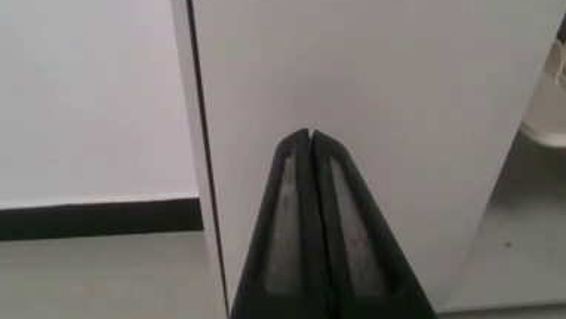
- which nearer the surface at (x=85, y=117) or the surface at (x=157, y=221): surface at (x=85, y=117)
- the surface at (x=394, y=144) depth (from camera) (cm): 35.7
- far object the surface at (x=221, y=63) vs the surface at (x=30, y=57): surface at (x=30, y=57)
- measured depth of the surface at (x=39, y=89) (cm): 60.3
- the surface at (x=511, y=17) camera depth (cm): 30.2
